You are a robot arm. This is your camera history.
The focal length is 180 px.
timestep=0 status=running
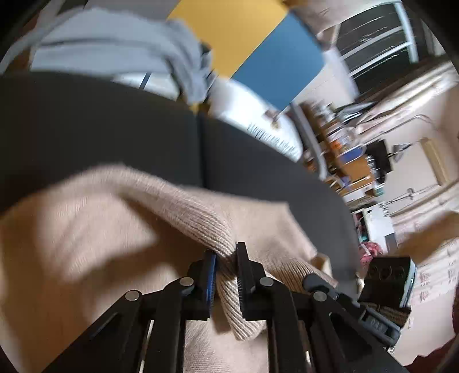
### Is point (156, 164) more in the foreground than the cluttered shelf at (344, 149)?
yes

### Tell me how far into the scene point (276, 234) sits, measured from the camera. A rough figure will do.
The photo places point (276, 234) at a depth of 0.24 m.

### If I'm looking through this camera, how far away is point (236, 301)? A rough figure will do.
Point (236, 301) is at a depth of 0.11 m.

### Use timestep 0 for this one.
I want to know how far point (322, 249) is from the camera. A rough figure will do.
The camera depth at point (322, 249) is 0.37 m.

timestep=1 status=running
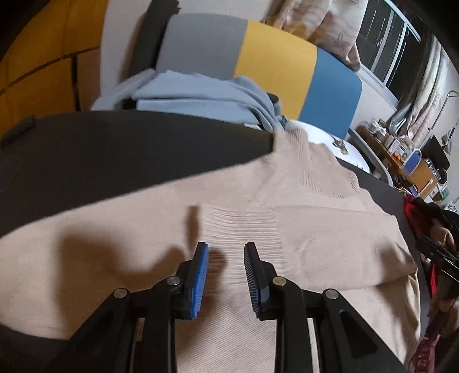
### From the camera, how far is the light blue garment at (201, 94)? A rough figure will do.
The light blue garment at (201, 94) lies at roughly 0.54 m from the camera.

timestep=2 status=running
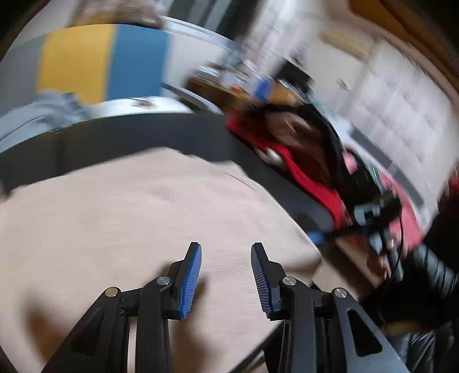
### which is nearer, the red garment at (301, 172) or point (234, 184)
Between the red garment at (301, 172) and point (234, 184), the one closer to the camera is point (234, 184).

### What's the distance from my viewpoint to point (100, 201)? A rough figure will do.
Looking through the camera, point (100, 201) is about 0.18 m away.

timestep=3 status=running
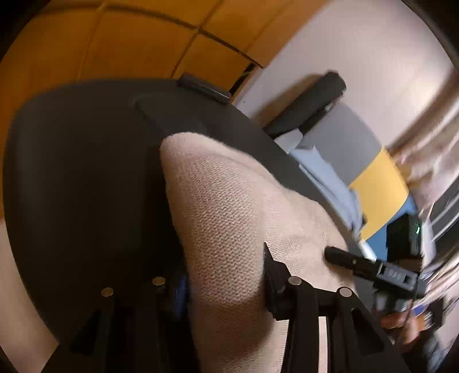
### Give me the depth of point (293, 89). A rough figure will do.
Point (293, 89) appears at a camera distance of 1.03 m.

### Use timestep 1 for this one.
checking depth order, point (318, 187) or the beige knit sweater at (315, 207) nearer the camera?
Between point (318, 187) and the beige knit sweater at (315, 207), the lens is nearest to the beige knit sweater at (315, 207).

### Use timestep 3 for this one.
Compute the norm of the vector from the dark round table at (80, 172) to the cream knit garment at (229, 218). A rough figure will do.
Going straight from the dark round table at (80, 172) to the cream knit garment at (229, 218) covers 0.16 m.

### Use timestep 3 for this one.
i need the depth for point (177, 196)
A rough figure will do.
From the lens, point (177, 196) is about 0.11 m away.

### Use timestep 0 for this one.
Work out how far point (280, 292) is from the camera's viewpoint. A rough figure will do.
The photo places point (280, 292) at a depth of 0.07 m.

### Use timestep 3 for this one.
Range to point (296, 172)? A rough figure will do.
Measured from the camera, point (296, 172) is 0.44 m away.

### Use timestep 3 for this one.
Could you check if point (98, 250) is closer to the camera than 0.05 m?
no

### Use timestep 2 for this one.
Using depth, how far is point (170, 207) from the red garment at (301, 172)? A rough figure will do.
Taking depth into account, point (170, 207) and the red garment at (301, 172) are 0.36 m apart.

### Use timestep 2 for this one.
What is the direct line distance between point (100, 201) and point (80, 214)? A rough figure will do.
Point (100, 201) and point (80, 214) sit about 0.03 m from each other.

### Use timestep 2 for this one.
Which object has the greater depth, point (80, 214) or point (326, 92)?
For point (80, 214) versus point (326, 92), the deeper object is point (326, 92).

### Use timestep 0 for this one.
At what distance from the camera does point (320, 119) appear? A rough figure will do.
The photo places point (320, 119) at a depth of 1.11 m.

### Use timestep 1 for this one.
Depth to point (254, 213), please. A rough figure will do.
Point (254, 213) lies at roughly 0.19 m from the camera.

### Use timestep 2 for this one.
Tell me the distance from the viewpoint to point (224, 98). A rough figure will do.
The distance from the camera to point (224, 98) is 1.14 m.

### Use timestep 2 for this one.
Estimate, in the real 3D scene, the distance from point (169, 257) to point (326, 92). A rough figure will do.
A string stretched from point (169, 257) to point (326, 92) would measure 3.16 m.

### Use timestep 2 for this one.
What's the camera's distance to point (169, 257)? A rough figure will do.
The range from the camera to point (169, 257) is 0.17 m.

